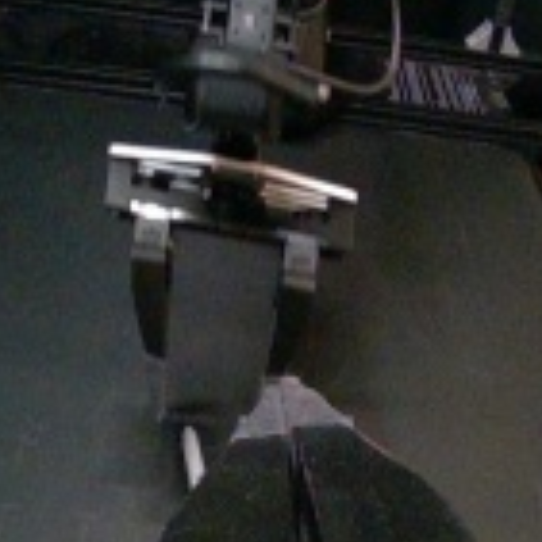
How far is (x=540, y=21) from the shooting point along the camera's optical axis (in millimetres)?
873

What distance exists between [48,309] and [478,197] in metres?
0.44

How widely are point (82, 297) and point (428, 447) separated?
279mm

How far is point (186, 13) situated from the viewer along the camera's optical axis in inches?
33.14

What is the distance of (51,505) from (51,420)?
0.05 meters

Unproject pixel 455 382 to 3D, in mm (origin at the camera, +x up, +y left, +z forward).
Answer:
(-66, -146, 472)

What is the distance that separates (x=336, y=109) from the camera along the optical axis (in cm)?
71.1

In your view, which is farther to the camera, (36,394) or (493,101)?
(493,101)

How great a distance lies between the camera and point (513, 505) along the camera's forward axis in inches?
15.98

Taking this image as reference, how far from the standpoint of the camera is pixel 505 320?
525 mm

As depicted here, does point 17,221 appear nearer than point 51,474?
No

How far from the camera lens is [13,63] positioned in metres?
0.69

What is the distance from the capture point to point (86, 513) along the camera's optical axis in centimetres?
36.2

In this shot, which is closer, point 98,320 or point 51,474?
point 51,474

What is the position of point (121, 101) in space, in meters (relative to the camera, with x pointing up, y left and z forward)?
(0.140, 0.166, 0.676)

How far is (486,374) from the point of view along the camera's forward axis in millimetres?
481

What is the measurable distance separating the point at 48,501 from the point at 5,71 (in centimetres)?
45.8

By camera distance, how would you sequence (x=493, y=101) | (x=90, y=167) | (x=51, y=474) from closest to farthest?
1. (x=51, y=474)
2. (x=90, y=167)
3. (x=493, y=101)

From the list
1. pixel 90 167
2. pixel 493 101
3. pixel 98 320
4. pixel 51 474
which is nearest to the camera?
pixel 51 474

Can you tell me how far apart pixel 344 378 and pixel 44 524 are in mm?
227

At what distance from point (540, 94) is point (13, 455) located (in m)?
0.79

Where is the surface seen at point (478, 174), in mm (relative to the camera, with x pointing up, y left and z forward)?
(79, -230, 674)

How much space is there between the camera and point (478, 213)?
24.67 inches
